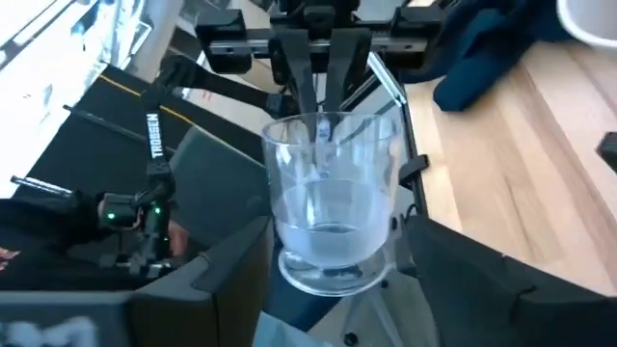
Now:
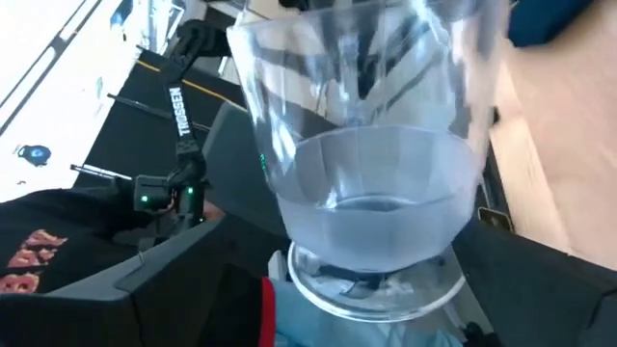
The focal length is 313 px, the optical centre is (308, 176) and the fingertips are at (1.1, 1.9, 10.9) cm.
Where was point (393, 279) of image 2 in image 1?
[344, 271]
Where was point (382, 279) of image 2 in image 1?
[338, 271]
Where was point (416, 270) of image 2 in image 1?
[357, 266]
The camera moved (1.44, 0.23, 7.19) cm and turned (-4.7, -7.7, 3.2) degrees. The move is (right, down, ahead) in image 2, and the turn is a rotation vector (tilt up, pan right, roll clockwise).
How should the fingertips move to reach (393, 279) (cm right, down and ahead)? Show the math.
In image 1: (344, 271)
Lens distortion: small
With the camera's turn undone = (344, 271) rotated by (4.7, 7.7, -3.2) degrees = (391, 242)
Parallax in y = 242 - 279 = -37 px
Pixels from centre = 242 - 176 = 66 px
Depth = (focal length * move down - pixels from centre * move ahead) / parallax = (313 * 0.23 - 66 * 7.19) / (-37) = (71.99 - 474.54) / (-37) = -402.55 / (-37) = 10.9 cm
Right of the camera = (x - centre x) * depth / focal length = (393 - 308) * 10.9 / 313 = 3.0 cm
Down from the camera = (y - centre y) * depth / focal length = (279 - 176) * 10.9 / 313 = 3.6 cm
From the fingertips = (right, down, depth) - fingertips = (3.0, 3.6, 10.9) - (1.1, 1.9, 10.9) = (1.9, 1.7, 0.0) cm
Between the fingers? maybe
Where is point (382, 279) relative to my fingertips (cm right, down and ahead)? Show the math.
In image 1: (338, 271)
Lens distortion: small
With the camera's turn undone = (338, 271) rotated by (4.7, 7.7, -3.2) degrees = (385, 242)
Parallax in y = 242 - 279 = -37 px
Pixels from centre = 242 - 176 = 66 px
Depth = (focal length * move down - pixels from centre * move ahead) / parallax = (313 * 0.23 - 66 * 7.19) / (-37) = (71.99 - 474.54) / (-37) = -402.55 / (-37) = 10.9 cm
Right of the camera = (x - centre x) * depth / focal length = (382 - 308) * 10.9 / 313 = 2.6 cm
Down from the camera = (y - centre y) * depth / focal length = (279 - 176) * 10.9 / 313 = 3.6 cm
From the fingertips = (right, down, depth) - fingertips = (2.6, 3.6, 10.9) - (1.1, 1.9, 10.9) = (1.5, 1.7, 0.0) cm
Between the fingers? maybe
